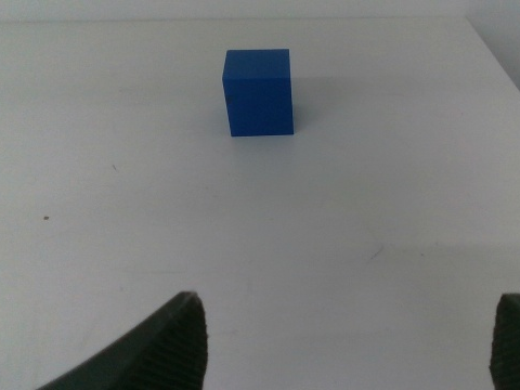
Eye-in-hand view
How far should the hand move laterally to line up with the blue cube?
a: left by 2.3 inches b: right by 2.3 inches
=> a
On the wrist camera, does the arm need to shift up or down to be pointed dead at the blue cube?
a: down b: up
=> b
